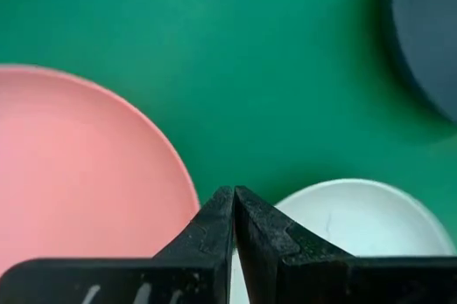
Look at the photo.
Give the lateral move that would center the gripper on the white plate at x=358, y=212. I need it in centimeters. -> 11.2 cm to the right
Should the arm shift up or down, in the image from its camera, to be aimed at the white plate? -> down
